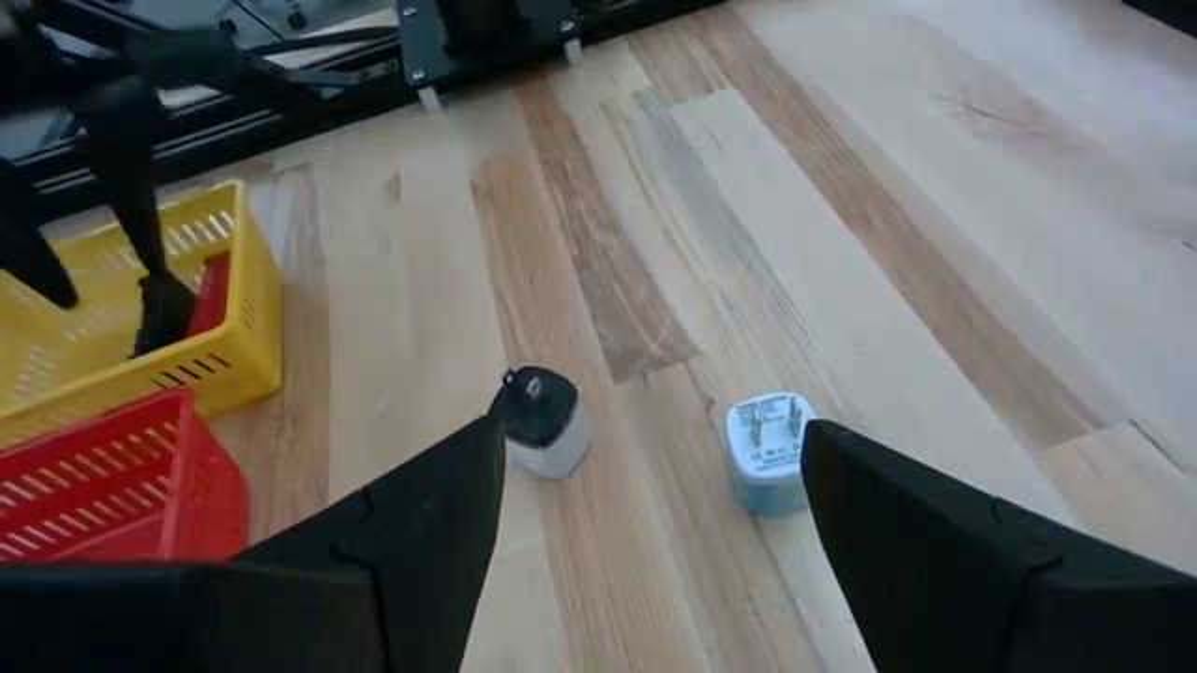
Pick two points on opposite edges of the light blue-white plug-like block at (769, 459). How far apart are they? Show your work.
Physical size ~ 4.4 cm
Edges: (769, 393), (769, 516)
Size in the image = 516 - 393 = 123 px
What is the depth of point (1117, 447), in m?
0.21
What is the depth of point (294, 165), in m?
0.42
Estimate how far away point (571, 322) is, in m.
0.29
